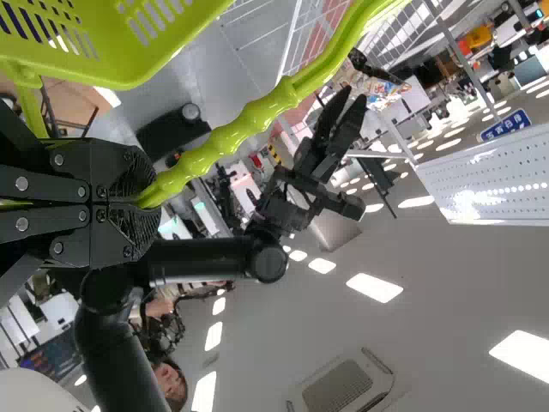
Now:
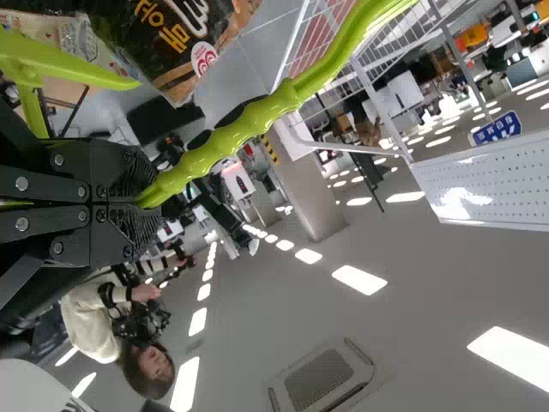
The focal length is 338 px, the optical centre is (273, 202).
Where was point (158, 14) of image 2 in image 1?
moved
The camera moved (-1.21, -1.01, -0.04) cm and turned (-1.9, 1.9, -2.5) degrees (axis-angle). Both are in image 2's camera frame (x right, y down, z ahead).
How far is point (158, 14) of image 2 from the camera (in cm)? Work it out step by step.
Same point in image 1: it moved, so can't triangulate
Depth by eye ~ 22.3 cm
